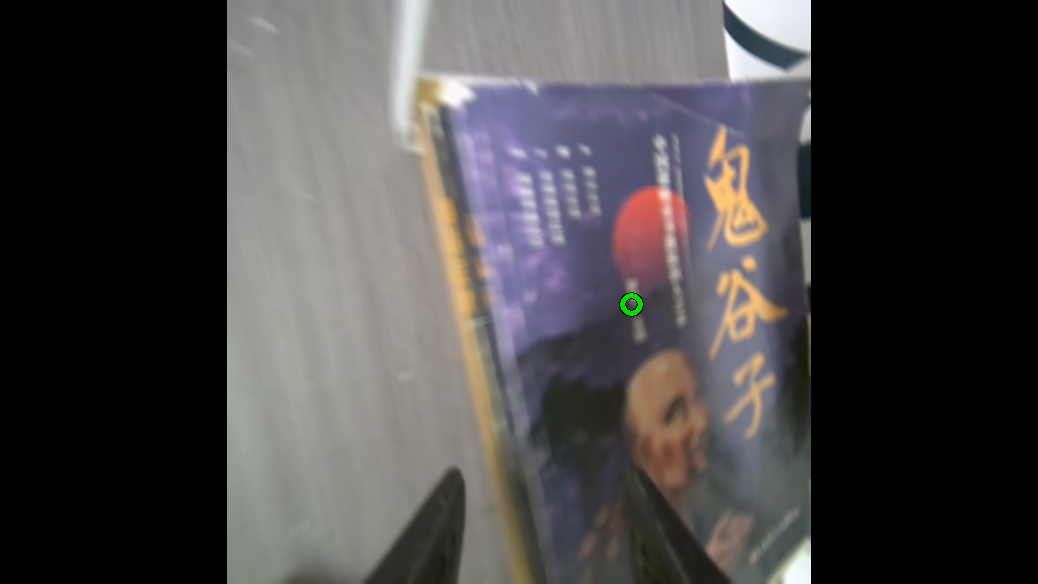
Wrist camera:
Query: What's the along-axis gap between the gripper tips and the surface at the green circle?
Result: Approx. 2 inches.
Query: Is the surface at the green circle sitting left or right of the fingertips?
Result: right
